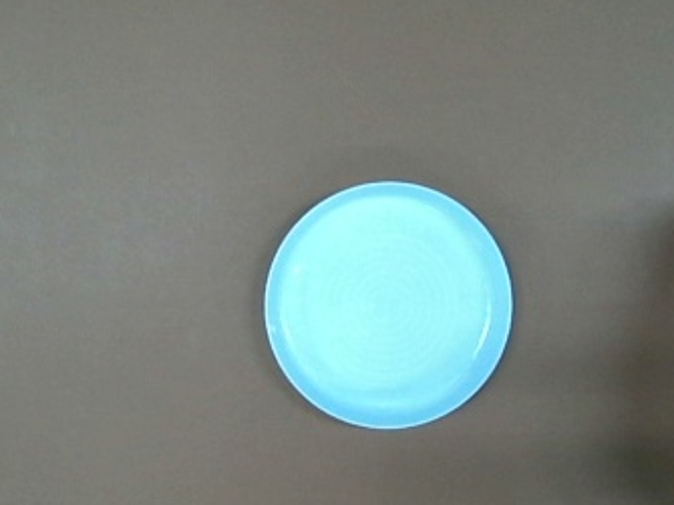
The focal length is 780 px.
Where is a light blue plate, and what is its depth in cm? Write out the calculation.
Pixel: (387, 294)
Endpoints: (333, 195), (443, 415)
Apparent size = √((443 - 333)² + (415 - 195)²) = 246 px
Real size ≈ 18.6 cm
Depth = focal length · real size / apparent size = 780 · 18.6 / 246 = 59.0 cm
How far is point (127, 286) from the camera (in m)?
0.61
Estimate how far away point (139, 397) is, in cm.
61.2
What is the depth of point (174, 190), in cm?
59.9
